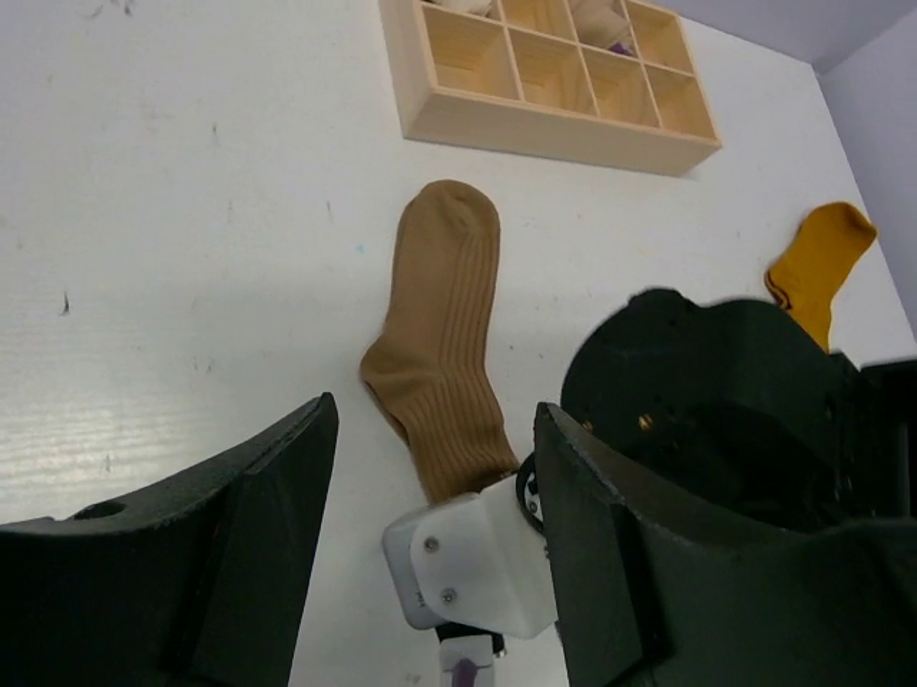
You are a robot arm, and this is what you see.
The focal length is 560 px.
(1) Fingertips: closer than 60 cm to the tan sock at [439, 331]? Format: JSON
Solution: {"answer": true}
